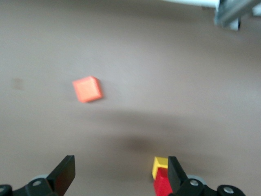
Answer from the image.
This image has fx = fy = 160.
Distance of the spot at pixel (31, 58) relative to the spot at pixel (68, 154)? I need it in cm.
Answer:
27.1cm.
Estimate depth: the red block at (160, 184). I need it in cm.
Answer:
34.3cm.
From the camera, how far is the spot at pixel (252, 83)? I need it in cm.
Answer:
42.9cm.
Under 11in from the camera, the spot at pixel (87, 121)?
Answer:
No.
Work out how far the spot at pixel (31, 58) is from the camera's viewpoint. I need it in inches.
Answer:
15.9in.
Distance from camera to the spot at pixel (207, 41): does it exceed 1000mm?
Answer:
No.
